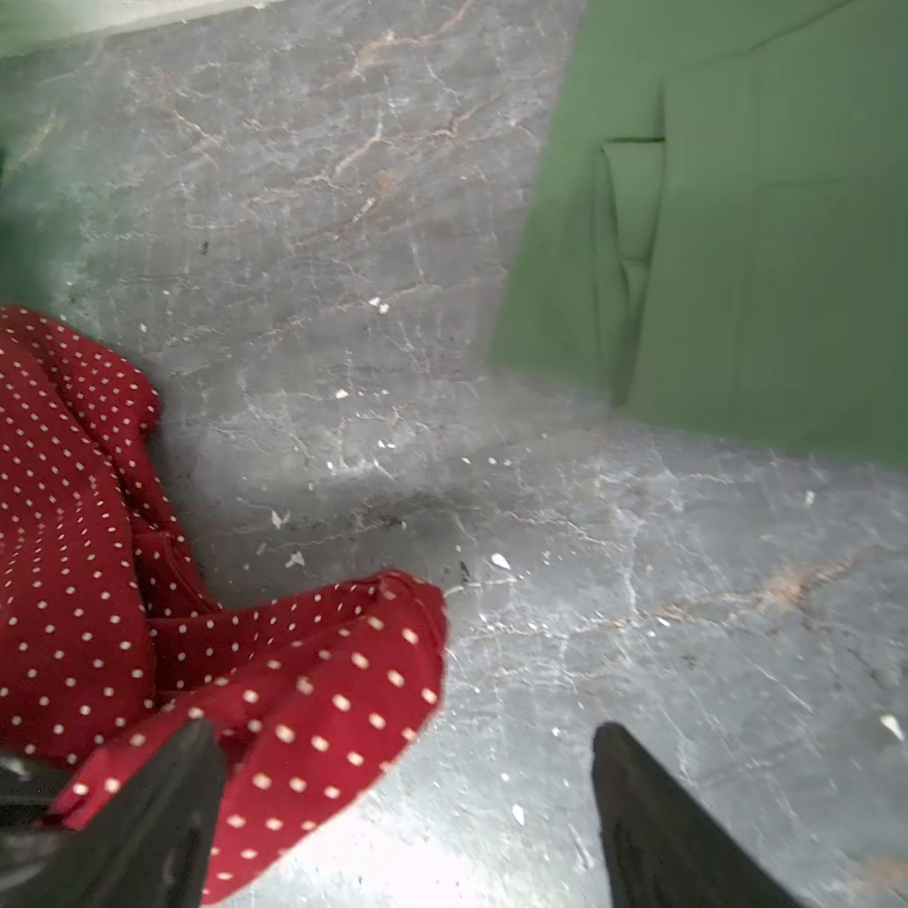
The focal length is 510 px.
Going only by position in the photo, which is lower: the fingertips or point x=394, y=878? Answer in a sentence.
In the photo, point x=394, y=878 appears lower than the fingertips.
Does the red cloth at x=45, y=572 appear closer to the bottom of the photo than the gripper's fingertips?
No.
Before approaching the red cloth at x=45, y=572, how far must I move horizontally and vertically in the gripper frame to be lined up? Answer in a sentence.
Move the gripper 16.5 cm left and 5.8 cm down.
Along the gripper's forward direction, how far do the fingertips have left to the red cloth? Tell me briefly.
About 11.8 cm along the axis.
